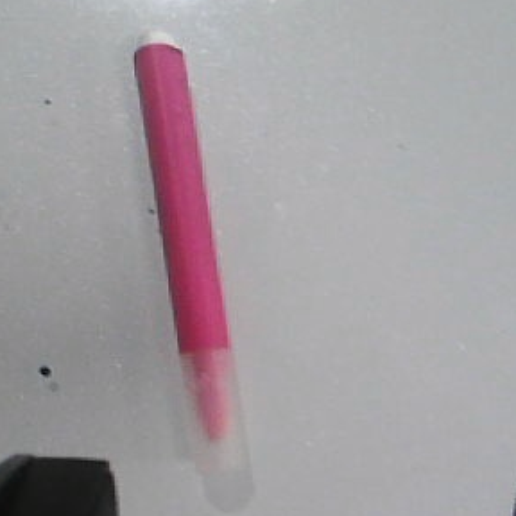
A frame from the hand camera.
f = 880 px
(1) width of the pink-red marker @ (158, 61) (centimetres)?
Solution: 1.6 cm
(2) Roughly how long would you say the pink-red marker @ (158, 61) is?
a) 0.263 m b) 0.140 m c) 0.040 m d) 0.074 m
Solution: b
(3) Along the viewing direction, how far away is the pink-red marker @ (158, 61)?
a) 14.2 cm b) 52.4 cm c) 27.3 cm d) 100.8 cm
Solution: c
